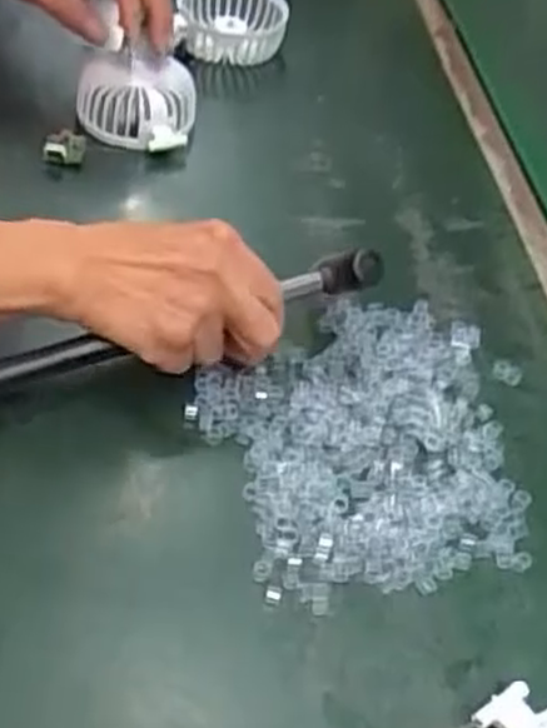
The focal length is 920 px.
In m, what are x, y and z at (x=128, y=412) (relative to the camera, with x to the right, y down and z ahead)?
(-0.082, 0.028, 0.512)

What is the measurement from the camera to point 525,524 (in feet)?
1.65

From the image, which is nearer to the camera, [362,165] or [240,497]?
[240,497]

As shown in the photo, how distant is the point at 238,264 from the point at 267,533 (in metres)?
0.14

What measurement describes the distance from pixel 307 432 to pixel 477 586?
0.12 m

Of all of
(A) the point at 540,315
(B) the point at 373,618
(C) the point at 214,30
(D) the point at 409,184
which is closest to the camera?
(B) the point at 373,618

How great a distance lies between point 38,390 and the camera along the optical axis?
20.29 inches

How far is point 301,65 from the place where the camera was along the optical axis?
0.77 meters

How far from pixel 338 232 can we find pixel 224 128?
0.14 metres

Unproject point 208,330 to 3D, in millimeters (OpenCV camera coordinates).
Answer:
(-36, -16, 499)

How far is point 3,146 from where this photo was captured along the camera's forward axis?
2.174 feet

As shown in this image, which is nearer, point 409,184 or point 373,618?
point 373,618

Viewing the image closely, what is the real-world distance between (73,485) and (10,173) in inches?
10.69

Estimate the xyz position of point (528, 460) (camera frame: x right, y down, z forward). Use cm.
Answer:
(14.1, 5.7, 53.3)

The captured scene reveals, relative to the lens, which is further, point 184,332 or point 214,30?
point 214,30

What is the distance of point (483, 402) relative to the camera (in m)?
0.56

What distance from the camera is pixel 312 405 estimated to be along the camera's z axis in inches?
20.92

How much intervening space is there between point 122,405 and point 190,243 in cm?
9.8

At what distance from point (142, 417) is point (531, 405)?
0.23 metres

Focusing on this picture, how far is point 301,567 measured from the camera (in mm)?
461

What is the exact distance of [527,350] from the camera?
597 millimetres

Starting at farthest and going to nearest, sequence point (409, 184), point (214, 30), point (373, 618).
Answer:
point (214, 30), point (409, 184), point (373, 618)

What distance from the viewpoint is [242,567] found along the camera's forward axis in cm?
46.1
